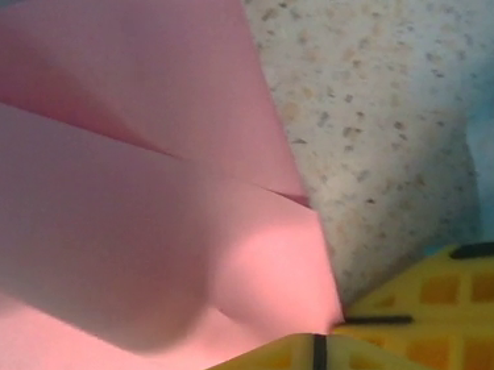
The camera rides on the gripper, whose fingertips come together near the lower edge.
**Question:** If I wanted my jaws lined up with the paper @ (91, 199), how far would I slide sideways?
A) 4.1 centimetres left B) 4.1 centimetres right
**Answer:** A)

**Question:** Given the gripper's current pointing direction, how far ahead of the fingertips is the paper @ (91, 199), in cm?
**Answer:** 1.0 centimetres.

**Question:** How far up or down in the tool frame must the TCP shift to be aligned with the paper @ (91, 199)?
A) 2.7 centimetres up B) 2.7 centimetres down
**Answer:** A)

